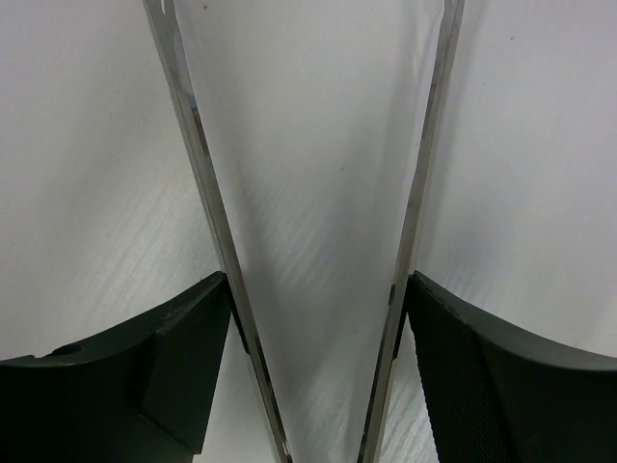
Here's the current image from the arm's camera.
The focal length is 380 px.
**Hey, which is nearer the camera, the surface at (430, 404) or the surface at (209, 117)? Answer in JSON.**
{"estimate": "surface at (430, 404)"}

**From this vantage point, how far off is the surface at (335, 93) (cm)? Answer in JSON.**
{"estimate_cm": 14.4}

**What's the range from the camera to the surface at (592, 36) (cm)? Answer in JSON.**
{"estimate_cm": 14.1}

